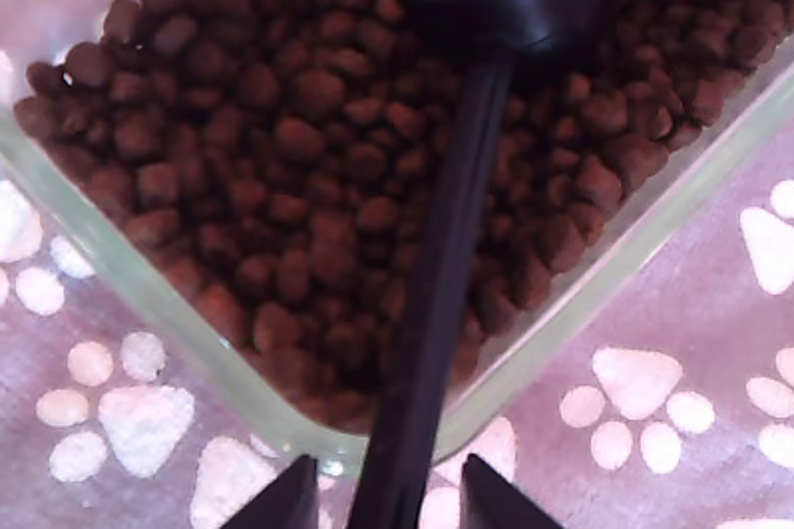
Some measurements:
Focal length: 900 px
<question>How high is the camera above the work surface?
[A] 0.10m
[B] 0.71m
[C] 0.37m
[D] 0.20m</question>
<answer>D</answer>
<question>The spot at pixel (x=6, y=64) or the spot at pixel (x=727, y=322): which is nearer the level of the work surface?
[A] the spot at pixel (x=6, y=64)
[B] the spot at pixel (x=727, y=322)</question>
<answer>B</answer>
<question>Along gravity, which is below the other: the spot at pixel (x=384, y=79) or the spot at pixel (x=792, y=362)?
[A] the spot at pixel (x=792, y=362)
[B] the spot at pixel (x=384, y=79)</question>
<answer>A</answer>
